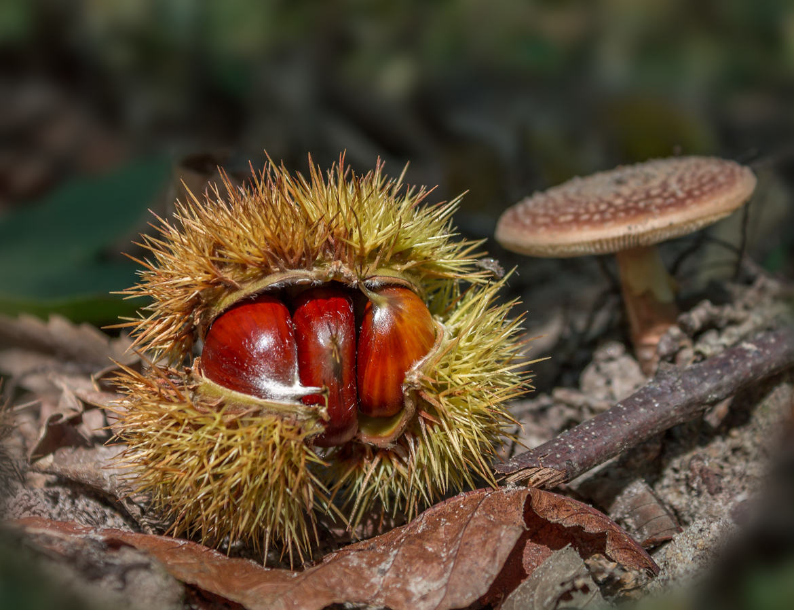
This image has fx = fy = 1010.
Can you see whether the mushroom stem located at (647, 301) or the open chestnut husk located at (312, 359) is farther from the camera?
=> The mushroom stem
Can you see whether the red-brown chestnut located at (330, 358) or the mushroom cap located at (625, 206) is farther from the camera?
=> The mushroom cap
width of the mushroom stem located at (647, 301)? (Unit: cm)
=> Around 1.2 cm
The open chestnut husk located at (312, 359) width? (Unit: cm)
=> Around 7.3 cm
how long the red-brown chestnut located at (330, 358) is? (Unit: cm)
=> Around 2.7 cm
Along whichever side is longest, how long is the mushroom cap located at (625, 206)? (Unit: cm)
=> Around 5.8 cm
